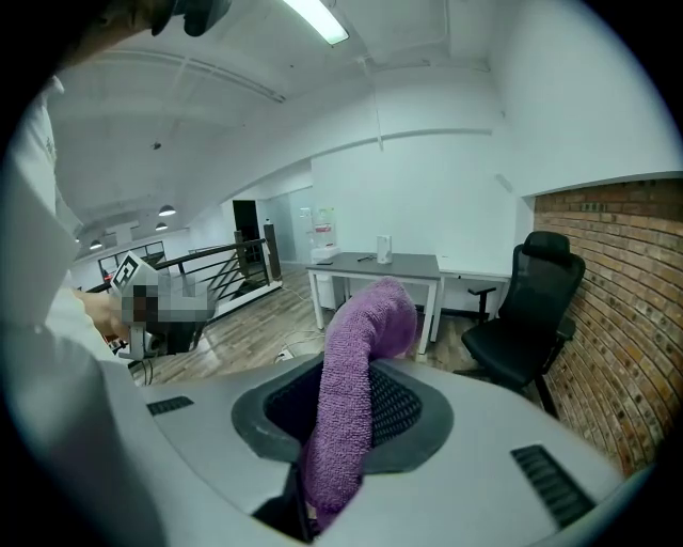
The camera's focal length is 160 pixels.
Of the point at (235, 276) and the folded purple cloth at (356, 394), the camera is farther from the point at (235, 276).
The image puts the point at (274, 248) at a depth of 3.1 m.
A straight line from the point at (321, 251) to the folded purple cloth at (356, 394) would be 1.9 m long.
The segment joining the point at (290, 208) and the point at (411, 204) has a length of 4.2 m.
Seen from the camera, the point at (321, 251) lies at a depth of 2.0 m.
